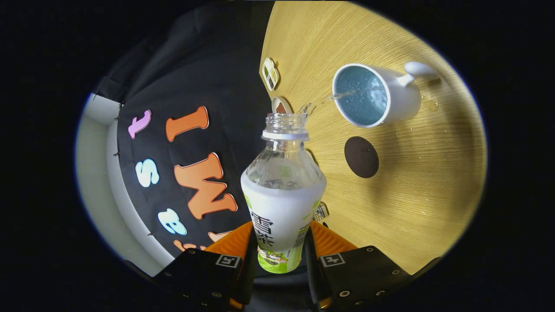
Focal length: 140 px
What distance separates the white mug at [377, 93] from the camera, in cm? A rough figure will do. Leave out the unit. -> 17
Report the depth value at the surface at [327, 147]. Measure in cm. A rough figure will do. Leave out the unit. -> 44
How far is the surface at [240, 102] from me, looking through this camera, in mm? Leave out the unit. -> 733
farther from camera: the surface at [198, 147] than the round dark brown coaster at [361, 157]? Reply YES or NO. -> YES.
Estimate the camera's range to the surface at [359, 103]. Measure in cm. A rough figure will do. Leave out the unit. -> 18
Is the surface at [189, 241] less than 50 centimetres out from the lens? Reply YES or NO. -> NO.
